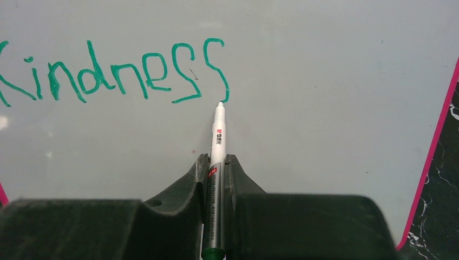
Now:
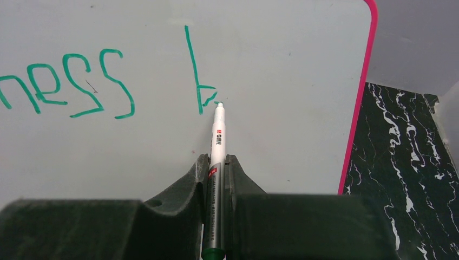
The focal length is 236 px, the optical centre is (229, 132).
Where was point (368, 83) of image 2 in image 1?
hidden
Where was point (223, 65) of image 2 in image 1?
[314, 53]
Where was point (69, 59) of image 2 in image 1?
[177, 49]
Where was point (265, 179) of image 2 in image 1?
[343, 168]
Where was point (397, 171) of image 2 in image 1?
out of view
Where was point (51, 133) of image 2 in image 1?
[154, 117]
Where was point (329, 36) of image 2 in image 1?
[425, 21]
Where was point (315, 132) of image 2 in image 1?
[399, 123]
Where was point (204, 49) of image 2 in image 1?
[299, 37]
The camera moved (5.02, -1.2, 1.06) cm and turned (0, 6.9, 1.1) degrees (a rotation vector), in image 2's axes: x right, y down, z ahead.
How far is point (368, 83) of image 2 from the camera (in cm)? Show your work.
In image 1: hidden, so can't triangulate
Depth by eye: about 55.6 cm
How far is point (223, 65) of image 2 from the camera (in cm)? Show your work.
In image 1: (314, 53)
Lens distortion: small
With the camera's turn undone = (314, 53) rotated by (0, -6.9, -1.1) degrees = (282, 54)
Shift in x = 282 - 223 = 59 px
Pixels from centre = 282 - 229 = 53 px
Depth = (focal length * move right - pixels from centre * move ahead) / shift = (236 * 5.02 - 53 * 1.06) / 59 = (1184.72 - 56.18) / 59 = 1128.54 / 59 = 19.1 cm
